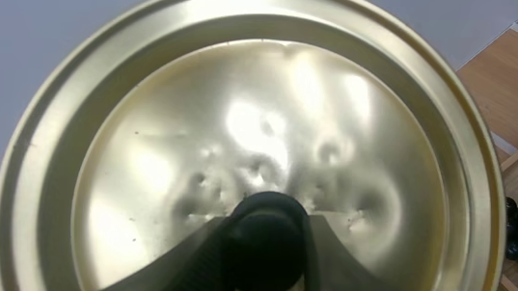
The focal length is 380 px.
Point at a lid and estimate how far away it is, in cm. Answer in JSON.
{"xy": [230, 90], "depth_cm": 16.1}
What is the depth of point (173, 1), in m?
0.154
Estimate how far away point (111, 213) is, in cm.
15.3
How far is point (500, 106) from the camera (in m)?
0.485
